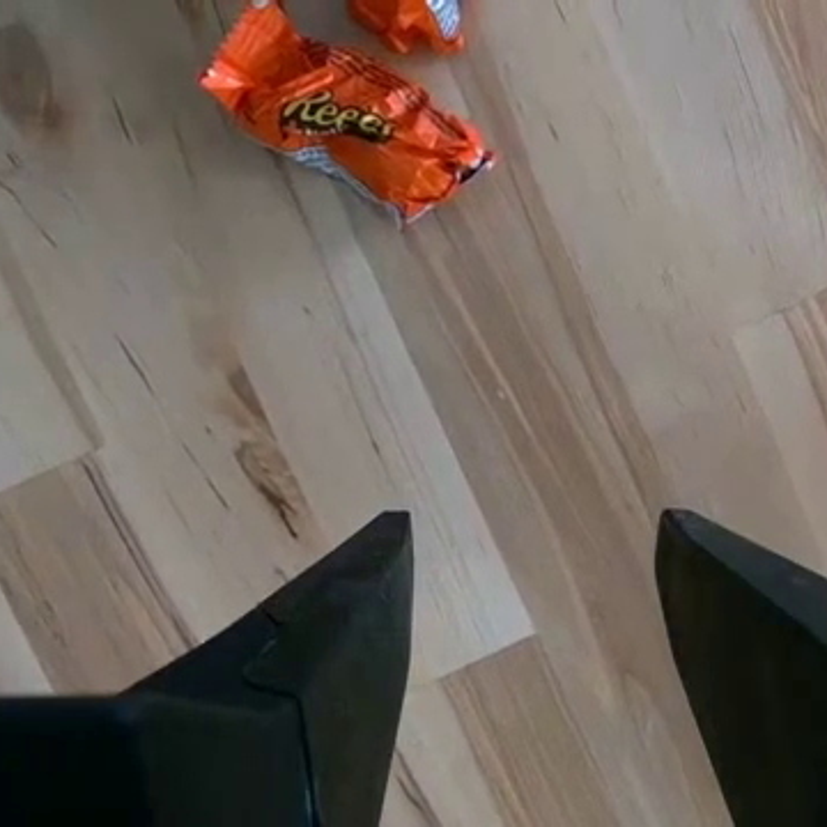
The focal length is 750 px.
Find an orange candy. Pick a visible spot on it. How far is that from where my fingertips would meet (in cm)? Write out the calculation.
Where the fingertips would meet: at (549, 540), depth ≈ 10.9 cm
Orange candy: at (331, 111), depth ≈ 19.0 cm
Forward = object depth - fingertip depth = 19.0 - 10.9 = 8.1 cm
Right of the fingertips ≈ -4.8 cm
Down from the fingertips ≈ -9.6 cm
Total distance = sqrt(forward^2 + right^2 + down^2) = sqrt(8.1^2 + (-4.8)^2 + (-9.6)^2) = 13.4 cm
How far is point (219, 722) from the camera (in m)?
0.04
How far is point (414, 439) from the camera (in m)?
0.21
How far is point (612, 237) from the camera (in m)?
0.22
